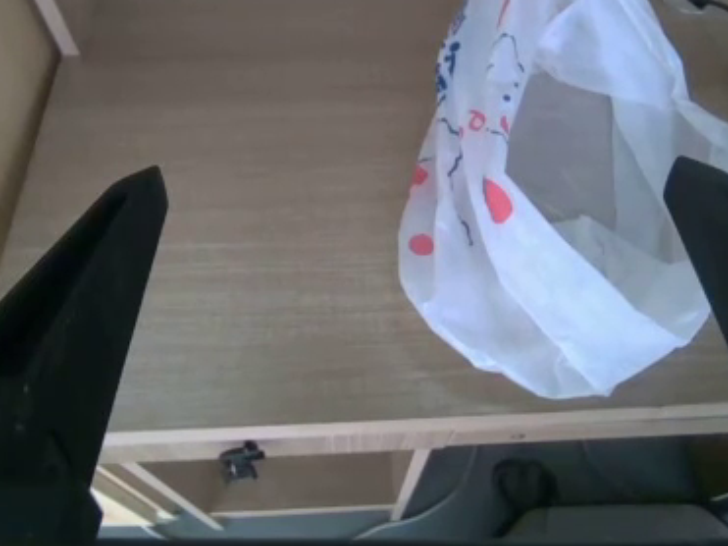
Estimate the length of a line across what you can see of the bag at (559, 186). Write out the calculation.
Physical span ≈ 24.4 cm
Edge pixels: (456, 22), (666, 357)
Span in the image = √((666 − 456)² + (357 − 22)²) = 395 px
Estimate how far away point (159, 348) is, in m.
0.402
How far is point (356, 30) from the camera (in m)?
0.557
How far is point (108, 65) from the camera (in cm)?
53.1
